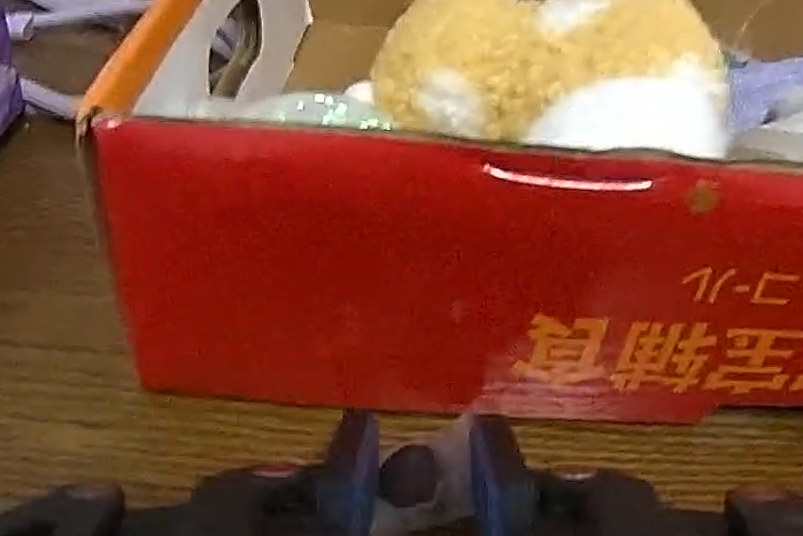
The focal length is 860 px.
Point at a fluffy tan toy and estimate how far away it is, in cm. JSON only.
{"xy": [603, 66], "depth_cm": 21.1}
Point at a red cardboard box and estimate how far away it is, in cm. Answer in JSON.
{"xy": [284, 263], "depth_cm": 16.4}
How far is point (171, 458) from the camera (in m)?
0.177
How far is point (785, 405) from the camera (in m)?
0.188
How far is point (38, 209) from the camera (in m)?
0.250
